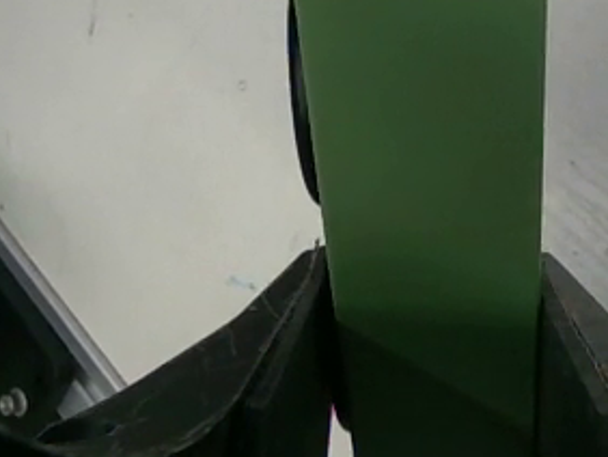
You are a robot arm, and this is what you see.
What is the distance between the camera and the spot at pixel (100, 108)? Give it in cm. Estimated at 40 cm.
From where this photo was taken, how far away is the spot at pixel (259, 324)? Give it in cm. Estimated at 11 cm.
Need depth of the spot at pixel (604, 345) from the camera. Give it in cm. 10 cm, roughly.
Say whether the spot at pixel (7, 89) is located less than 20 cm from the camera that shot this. no
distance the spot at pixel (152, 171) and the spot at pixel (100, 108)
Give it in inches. 2 in or so.
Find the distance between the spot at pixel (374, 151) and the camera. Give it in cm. Around 11 cm.
